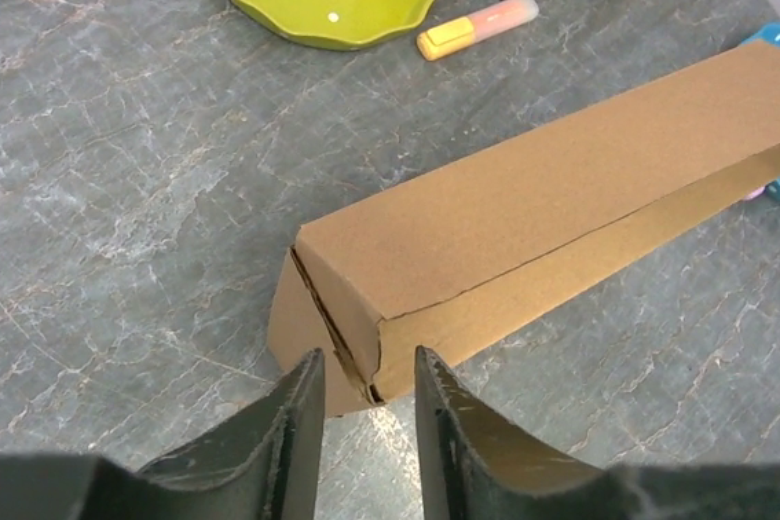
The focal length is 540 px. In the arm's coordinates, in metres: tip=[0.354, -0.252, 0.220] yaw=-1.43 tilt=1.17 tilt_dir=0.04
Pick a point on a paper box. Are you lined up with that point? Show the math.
Paper box: pixel (533, 223)
Going straight down, the gripper lands at: (342, 379)
Error right in the picture ≈ 0.064 m
Error up in the picture ≈ 0.054 m
Picture right, in the arm's axes = (cos(yaw), sin(yaw)) = (cos(-1.43), sin(-1.43)) = (0.140, -0.990)
Picture up, in the arm's axes = (-sin(yaw), cos(yaw)) = (0.990, 0.140)
Move = error right × picture right + error up × picture up = 0.064 × (0.140, -0.990) + 0.054 × (0.990, 0.140) = (0.062, -0.056) m
New position = tip + move = (0.354, -0.252) + (0.062, -0.056) = (0.416, -0.308) m
Distance to move = √(0.062² + (-0.056)²) = 0.084 m
Lined up (within 0.02 m)? 0.084 ≥ 0.02, so no
